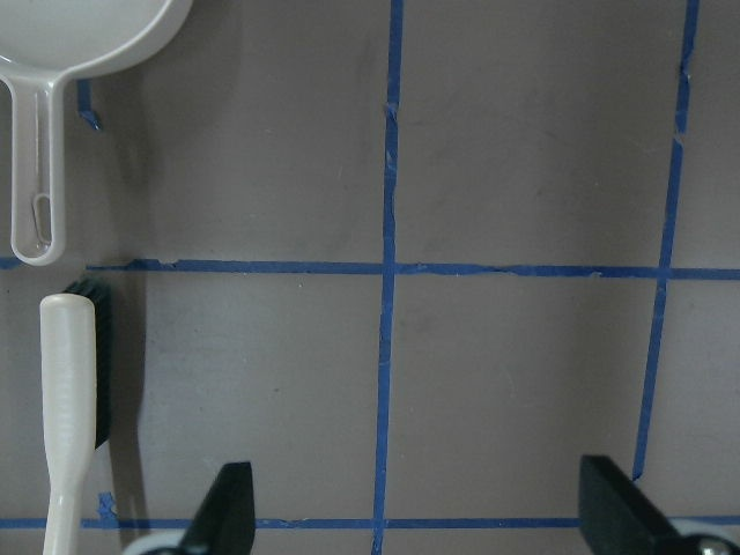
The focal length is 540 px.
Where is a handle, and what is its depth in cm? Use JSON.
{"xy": [37, 202], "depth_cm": 38.7}
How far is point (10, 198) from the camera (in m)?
0.43
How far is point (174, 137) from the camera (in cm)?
42.6
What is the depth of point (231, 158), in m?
0.43
